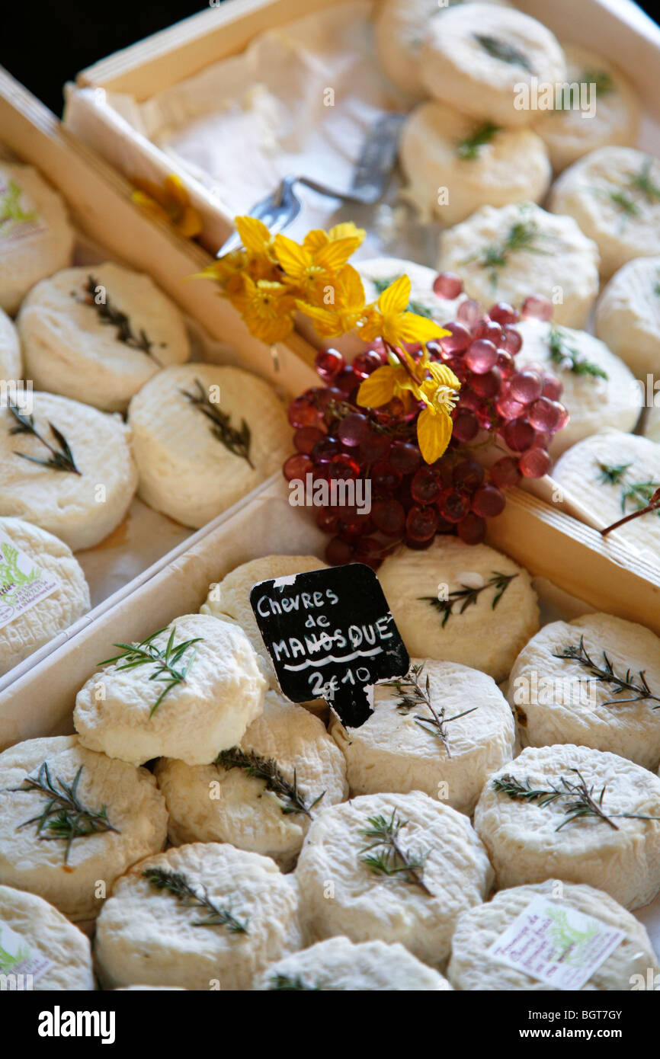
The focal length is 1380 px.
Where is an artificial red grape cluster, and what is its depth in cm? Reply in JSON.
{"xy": [396, 446], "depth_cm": 50.9}
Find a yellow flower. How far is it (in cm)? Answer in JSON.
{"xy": [397, 318], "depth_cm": 50.4}
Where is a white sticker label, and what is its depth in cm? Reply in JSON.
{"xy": [555, 944], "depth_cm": 41.2}
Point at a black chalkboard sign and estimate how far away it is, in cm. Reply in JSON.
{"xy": [331, 635], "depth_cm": 48.5}
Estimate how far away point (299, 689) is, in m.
0.476
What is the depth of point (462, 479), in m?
0.517
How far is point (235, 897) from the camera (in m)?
0.422
